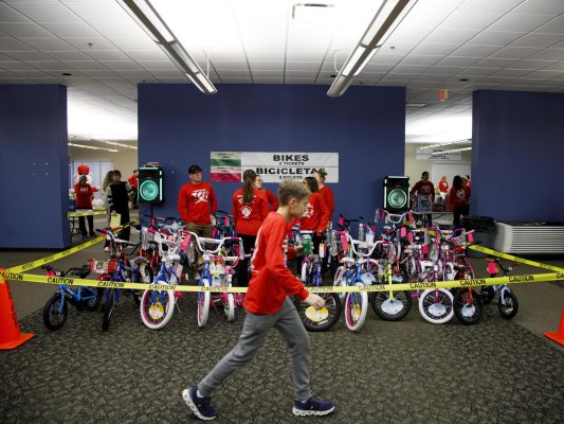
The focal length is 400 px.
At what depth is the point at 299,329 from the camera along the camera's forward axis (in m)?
2.22

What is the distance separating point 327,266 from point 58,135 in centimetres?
563

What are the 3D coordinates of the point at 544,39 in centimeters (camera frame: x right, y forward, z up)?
(310, 465, 203)

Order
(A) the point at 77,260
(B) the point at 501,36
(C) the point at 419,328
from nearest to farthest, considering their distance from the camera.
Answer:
(C) the point at 419,328
(B) the point at 501,36
(A) the point at 77,260

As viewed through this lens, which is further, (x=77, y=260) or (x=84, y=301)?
(x=77, y=260)

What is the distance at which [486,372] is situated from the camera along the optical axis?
290 centimetres

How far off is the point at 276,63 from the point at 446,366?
459cm

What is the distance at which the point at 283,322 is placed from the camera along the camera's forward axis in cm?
218

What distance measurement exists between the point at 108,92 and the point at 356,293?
683cm

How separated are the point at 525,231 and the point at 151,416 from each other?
7.06 metres

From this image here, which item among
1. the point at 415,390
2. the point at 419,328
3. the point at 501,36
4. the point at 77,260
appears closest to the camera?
the point at 415,390

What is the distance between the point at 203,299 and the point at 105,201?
5.25 meters

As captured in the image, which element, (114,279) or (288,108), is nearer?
(114,279)

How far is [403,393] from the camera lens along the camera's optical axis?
8.57 feet

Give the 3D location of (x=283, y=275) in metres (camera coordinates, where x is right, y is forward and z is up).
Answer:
(0.01, 1.98, -0.31)

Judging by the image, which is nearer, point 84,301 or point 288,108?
point 84,301

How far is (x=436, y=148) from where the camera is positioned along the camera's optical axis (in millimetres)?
18870

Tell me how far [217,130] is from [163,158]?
1100 mm

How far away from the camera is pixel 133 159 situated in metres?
20.3

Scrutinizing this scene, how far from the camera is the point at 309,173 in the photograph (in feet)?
24.2

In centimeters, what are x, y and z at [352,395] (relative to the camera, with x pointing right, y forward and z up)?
(46, 259, -119)

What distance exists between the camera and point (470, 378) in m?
2.81

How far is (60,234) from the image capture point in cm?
762
